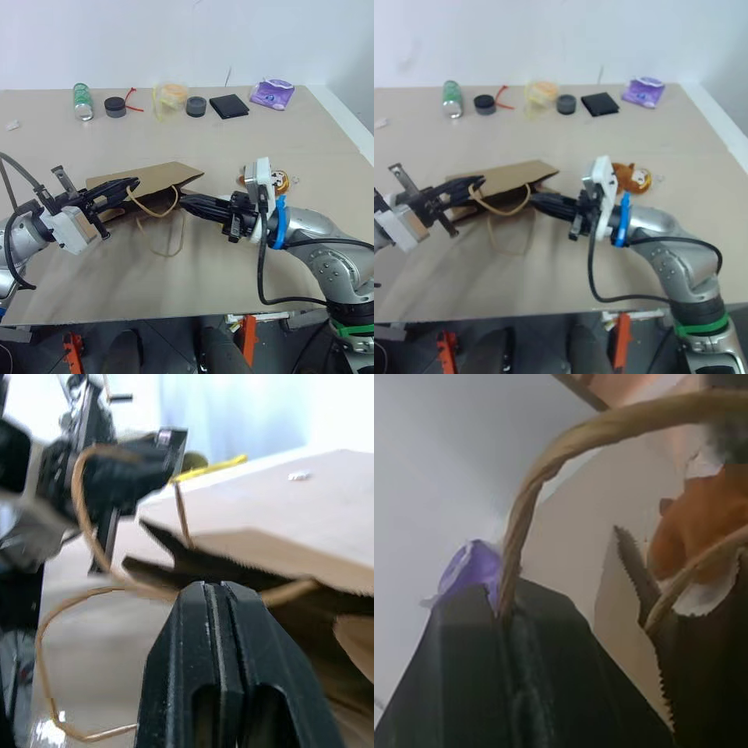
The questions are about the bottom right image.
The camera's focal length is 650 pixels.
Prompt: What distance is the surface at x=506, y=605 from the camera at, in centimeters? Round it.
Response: Around 8cm.

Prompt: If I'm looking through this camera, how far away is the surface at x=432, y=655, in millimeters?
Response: Around 73mm.

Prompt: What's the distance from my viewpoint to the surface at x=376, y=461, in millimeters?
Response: Around 937mm.

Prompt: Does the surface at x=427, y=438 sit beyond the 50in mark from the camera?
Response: No.

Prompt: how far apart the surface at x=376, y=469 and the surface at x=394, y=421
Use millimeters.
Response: Around 111mm.

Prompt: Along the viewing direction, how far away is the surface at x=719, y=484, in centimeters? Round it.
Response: Around 43cm.

